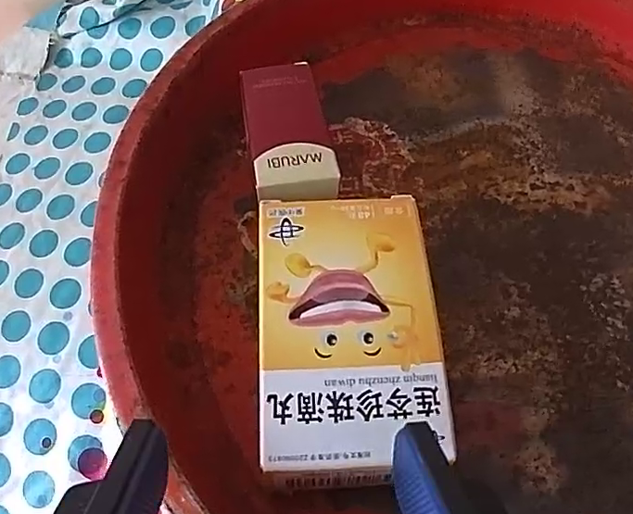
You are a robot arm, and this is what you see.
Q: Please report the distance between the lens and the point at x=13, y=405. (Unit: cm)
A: About 32.2 centimetres from the camera.
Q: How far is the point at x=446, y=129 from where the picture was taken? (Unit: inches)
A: 9.3 inches.
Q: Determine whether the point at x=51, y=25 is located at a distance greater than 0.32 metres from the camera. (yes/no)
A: yes
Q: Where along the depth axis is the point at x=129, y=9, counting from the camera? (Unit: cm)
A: 47.7 centimetres.
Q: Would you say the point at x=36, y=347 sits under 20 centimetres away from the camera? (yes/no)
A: no
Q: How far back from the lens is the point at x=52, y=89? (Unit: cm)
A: Looks like 48.3 centimetres.
